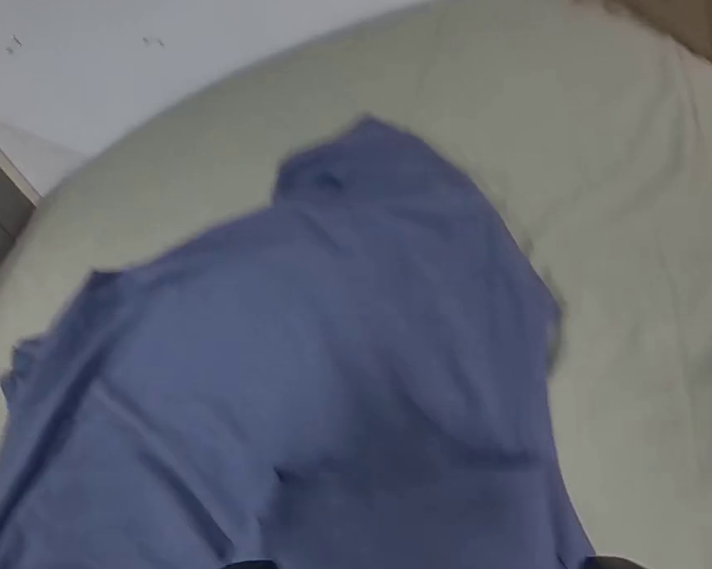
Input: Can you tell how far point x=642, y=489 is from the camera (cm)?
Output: 19.2 cm
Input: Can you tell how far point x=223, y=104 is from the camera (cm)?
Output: 86.8 cm
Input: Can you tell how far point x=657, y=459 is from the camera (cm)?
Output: 19.9 cm
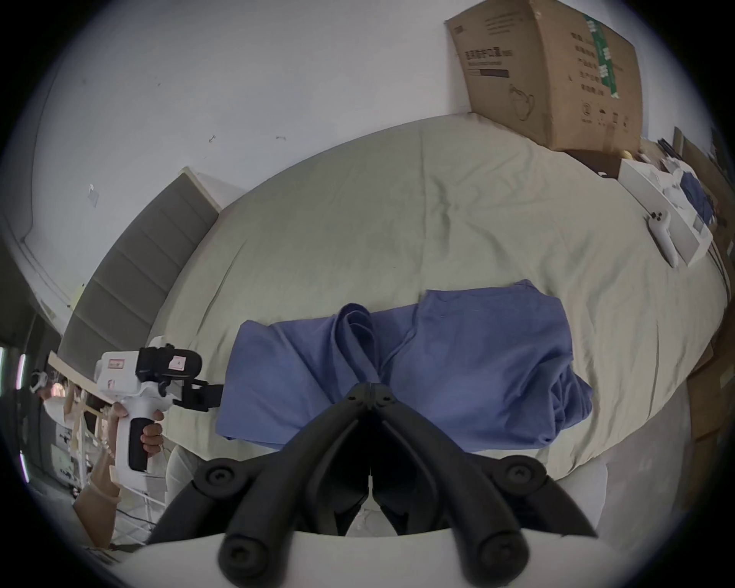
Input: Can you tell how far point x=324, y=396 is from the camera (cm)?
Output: 20.2 cm
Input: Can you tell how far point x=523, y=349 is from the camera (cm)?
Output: 17.4 cm
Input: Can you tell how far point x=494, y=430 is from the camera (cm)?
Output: 15.1 cm
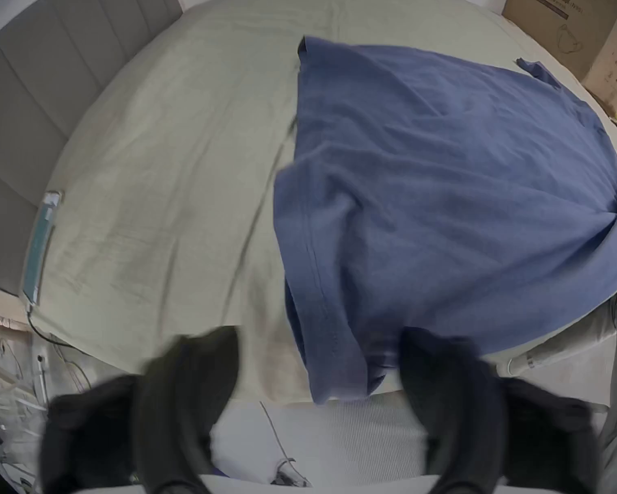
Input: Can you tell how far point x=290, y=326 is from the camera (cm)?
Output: 13.3 cm
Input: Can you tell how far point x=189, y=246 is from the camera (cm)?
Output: 16.0 cm
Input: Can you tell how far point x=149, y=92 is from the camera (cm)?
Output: 24.9 cm
